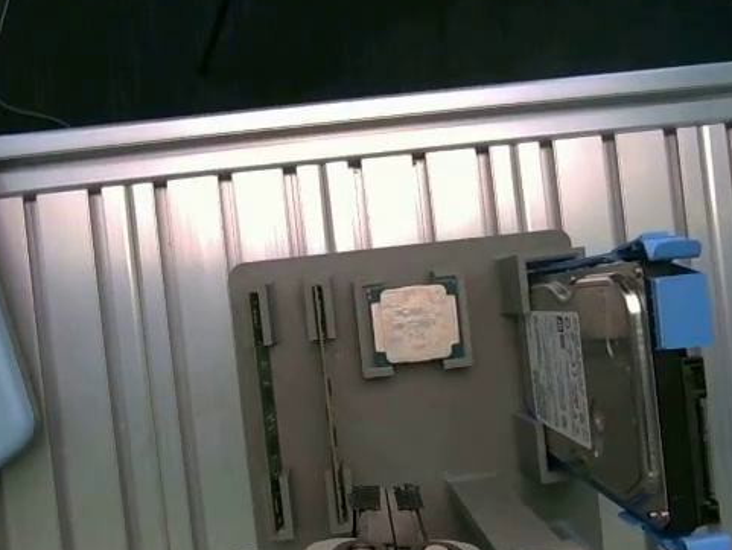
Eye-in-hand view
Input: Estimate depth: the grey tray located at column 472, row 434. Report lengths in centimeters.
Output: about 35.7 cm
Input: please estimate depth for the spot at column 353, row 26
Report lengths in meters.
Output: about 1.220 m
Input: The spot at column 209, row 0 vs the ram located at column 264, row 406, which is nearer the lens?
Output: the ram located at column 264, row 406
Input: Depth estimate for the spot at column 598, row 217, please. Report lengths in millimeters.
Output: about 379 mm
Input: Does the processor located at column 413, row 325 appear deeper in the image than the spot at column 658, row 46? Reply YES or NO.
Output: NO
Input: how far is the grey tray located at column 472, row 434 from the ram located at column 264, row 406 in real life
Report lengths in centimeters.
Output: about 12.5 cm
